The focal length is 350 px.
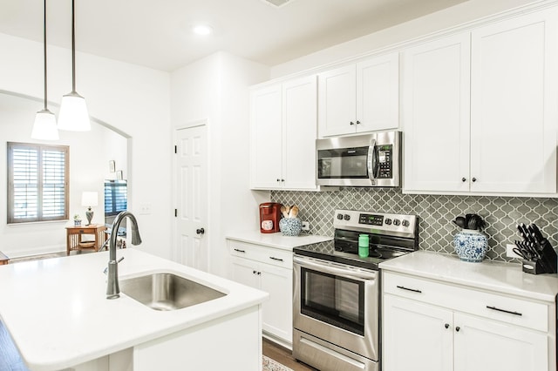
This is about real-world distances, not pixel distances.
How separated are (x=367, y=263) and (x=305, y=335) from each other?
854mm

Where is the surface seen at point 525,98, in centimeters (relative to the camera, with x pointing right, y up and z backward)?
(141, 49, -199)

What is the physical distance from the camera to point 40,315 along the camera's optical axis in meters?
1.43

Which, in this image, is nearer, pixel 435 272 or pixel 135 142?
pixel 435 272

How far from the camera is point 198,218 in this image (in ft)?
12.0

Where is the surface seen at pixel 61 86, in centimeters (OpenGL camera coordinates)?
(-206, 94, -330)

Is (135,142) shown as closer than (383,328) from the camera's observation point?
No

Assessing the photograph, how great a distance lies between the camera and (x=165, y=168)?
4039 millimetres

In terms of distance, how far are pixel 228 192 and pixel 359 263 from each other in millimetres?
1618

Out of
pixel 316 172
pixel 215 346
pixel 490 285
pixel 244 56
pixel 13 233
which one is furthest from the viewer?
pixel 13 233

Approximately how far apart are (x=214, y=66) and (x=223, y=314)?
2689 mm

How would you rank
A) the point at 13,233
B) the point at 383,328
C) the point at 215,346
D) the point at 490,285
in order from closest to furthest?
the point at 215,346 → the point at 490,285 → the point at 383,328 → the point at 13,233

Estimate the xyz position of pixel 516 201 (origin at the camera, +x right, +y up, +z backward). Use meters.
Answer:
(1.56, -0.11, -2.28)

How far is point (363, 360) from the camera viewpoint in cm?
235

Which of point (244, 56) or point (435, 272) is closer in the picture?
point (435, 272)

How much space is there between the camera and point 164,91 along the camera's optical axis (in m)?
4.05

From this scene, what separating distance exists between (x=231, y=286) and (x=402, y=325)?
1161 mm

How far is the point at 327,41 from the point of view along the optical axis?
3205 mm

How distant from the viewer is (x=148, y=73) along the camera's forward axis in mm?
3924

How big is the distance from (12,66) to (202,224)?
85.9 inches

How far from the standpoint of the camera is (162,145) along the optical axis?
4.02 m

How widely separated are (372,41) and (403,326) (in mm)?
2314

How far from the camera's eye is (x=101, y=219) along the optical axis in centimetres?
768
